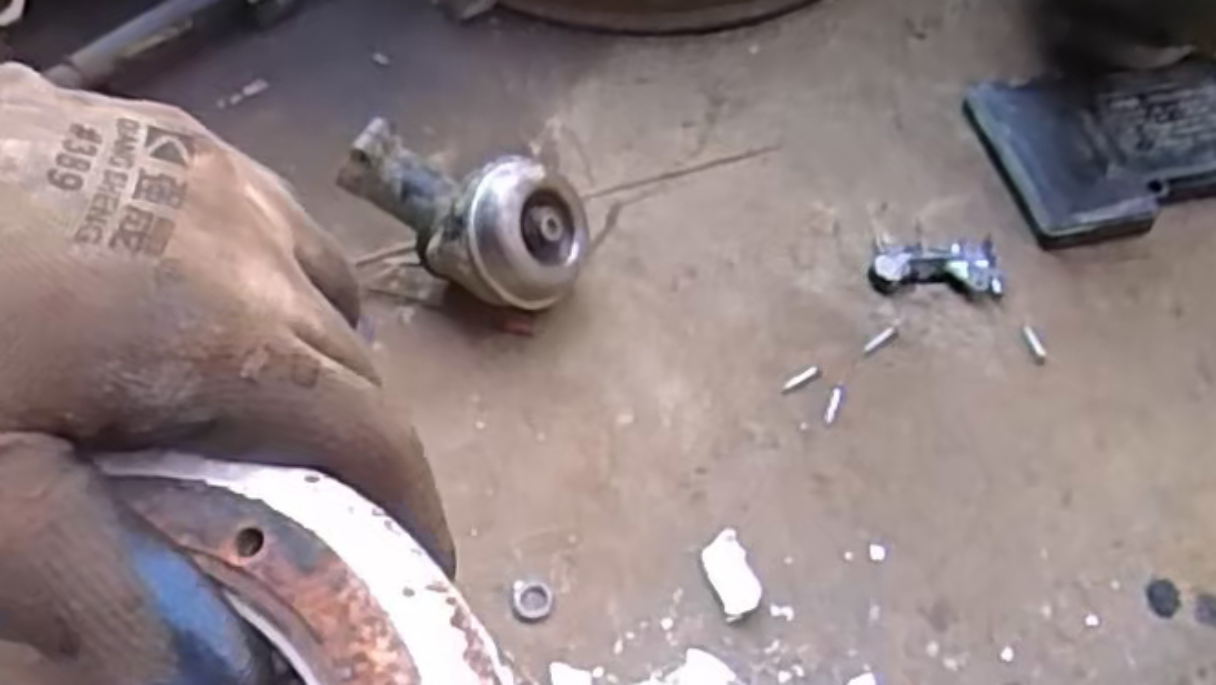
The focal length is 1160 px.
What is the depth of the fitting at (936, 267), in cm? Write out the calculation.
Edge pixels: (868, 267), (1001, 272)
Actual size ≈ 6.9 cm
Size in pixels = √((1001 − 868)² + (272 − 267)²) = 133 px
Depth = focal length × actual size / size in pixels = 1160 × 6.9 / 133 = 60.2 cm
